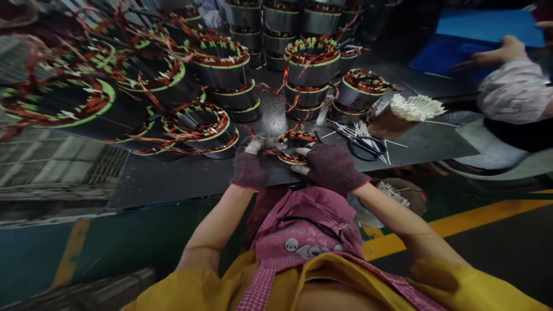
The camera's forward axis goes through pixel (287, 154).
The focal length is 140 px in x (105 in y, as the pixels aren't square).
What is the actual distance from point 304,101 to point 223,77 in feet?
0.63

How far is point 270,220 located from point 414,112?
552mm

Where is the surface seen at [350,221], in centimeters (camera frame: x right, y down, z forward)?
(22.1, 31.1, 47.4)

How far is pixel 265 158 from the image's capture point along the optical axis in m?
0.29

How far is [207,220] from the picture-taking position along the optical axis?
10.28 inches

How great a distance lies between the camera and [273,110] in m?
0.48

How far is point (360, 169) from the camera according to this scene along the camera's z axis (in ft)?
1.22

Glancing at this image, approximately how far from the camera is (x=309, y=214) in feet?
1.51

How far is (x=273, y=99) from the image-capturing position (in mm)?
502

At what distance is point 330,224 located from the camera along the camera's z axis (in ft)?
1.37

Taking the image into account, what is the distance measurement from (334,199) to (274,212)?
8.87 inches

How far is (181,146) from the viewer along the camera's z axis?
1.097 feet

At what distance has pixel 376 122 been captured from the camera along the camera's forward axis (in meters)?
0.40

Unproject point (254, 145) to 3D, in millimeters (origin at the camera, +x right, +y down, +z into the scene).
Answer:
(-65, -24, 266)

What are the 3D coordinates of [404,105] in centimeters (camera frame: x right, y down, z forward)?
(26.6, -14.6, 30.7)
